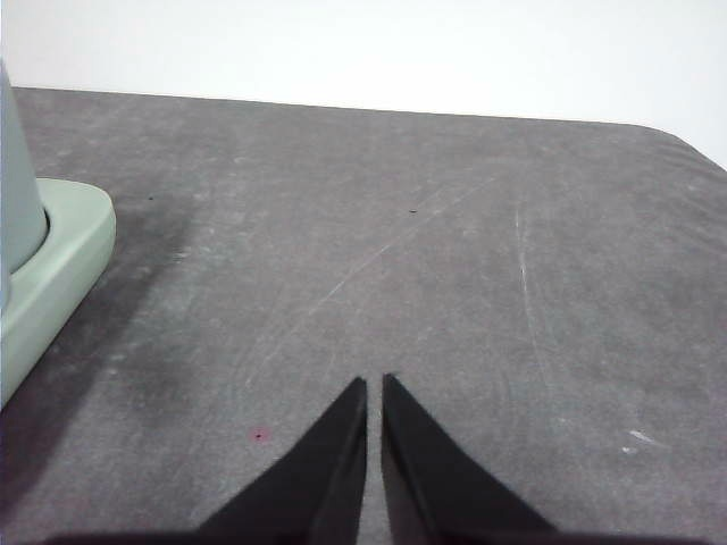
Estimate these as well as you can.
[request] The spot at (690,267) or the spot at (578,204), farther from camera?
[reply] The spot at (578,204).
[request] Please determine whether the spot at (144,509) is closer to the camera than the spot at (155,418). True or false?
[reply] True.
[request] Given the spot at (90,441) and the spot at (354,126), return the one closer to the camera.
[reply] The spot at (90,441).
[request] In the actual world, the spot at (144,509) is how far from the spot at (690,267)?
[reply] Approx. 0.409m.
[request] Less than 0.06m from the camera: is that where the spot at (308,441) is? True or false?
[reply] False.
